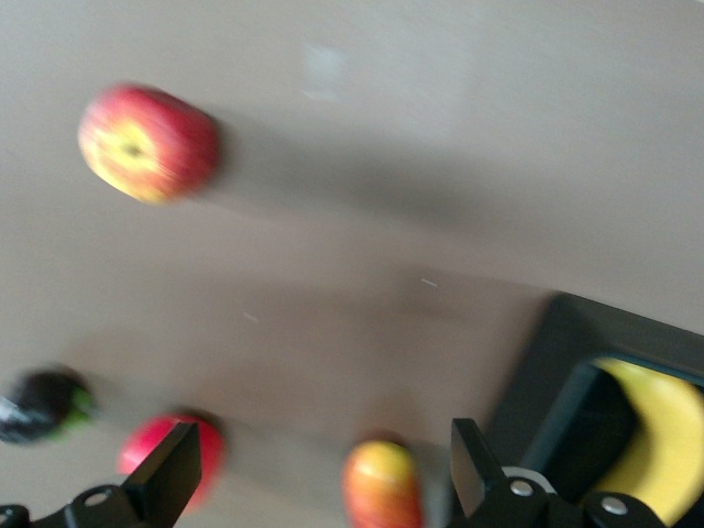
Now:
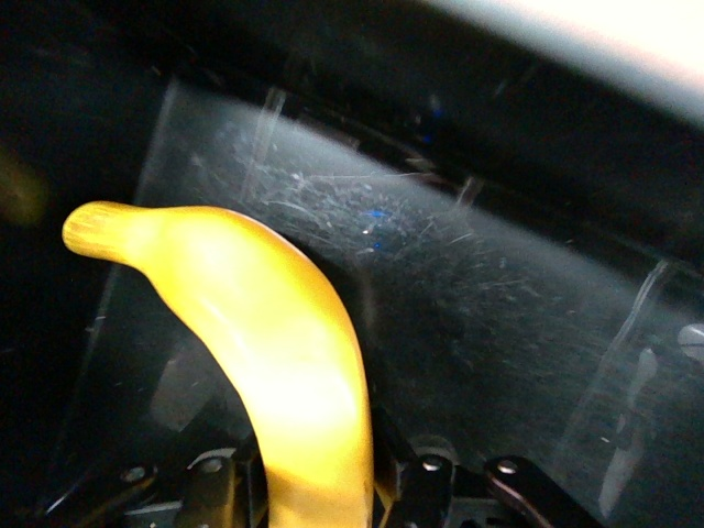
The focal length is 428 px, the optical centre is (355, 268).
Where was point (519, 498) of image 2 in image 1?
on the gripper
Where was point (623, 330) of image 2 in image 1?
out of view
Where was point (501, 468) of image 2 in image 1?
on the gripper
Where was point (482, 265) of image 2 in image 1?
out of view
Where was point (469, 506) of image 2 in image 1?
on the gripper
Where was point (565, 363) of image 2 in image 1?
out of view
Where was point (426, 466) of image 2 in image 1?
on the gripper
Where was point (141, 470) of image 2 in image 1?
on the gripper
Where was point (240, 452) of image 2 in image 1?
on the gripper
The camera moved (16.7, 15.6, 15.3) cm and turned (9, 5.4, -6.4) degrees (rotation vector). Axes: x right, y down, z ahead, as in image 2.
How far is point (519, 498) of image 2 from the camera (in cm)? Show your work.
Same point in image 1: it moves with the camera, so can't triangulate
Depth ≈ 9.7 cm
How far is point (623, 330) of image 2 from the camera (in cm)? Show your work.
Same point in image 1: out of view, so can't triangulate
Depth ≈ 15.9 cm
